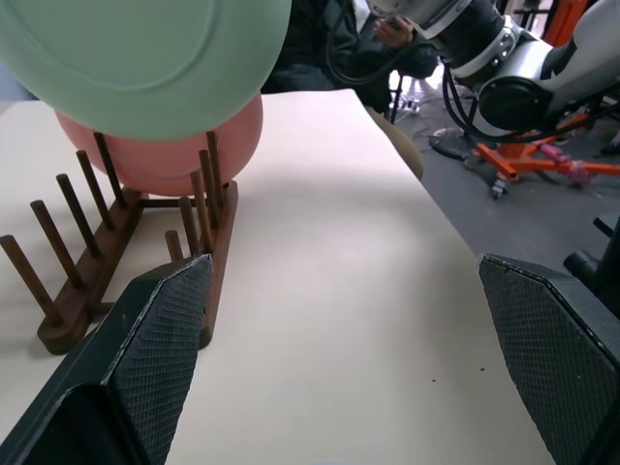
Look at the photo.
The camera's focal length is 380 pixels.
**What's the z-distance of the spot at pixel (532, 305) from the camera?**
8 cm

**What's the z-distance of the spot at pixel (551, 271) from the camera?**
8 cm

**What's the z-distance of the spot at pixel (331, 371) from the camera?**
26 cm

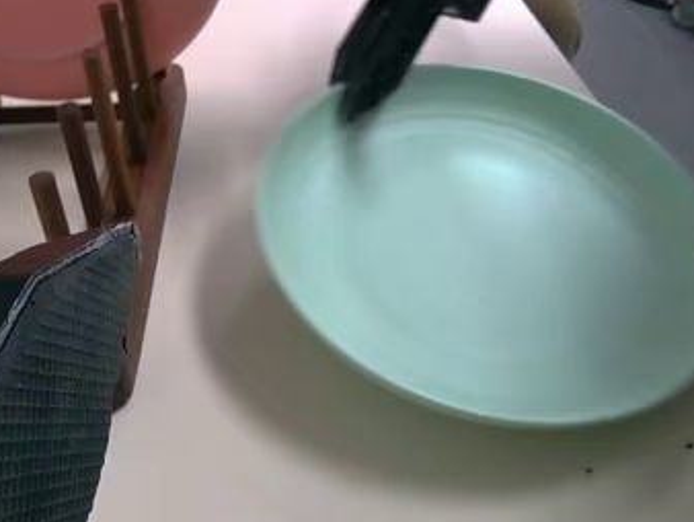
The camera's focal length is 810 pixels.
**What's the z-distance of the spot at pixel (670, 196) from the camera?**
37 cm

**What's the z-distance of the spot at pixel (212, 272) from the camera?**
33 cm

**What's the z-distance of the spot at pixel (62, 336) from the camera?**
8 cm

